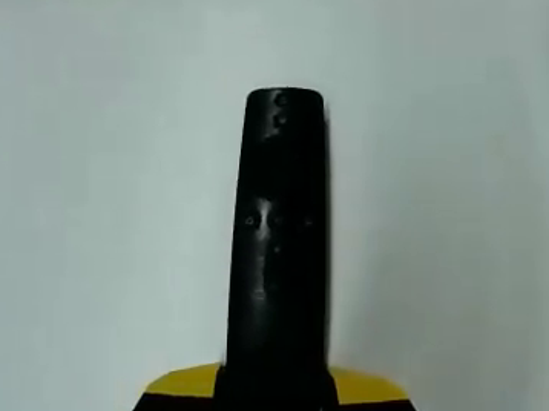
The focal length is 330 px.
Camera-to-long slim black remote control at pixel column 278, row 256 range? 0.119 m
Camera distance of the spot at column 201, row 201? 0.151 m
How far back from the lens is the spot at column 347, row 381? 0.090 m
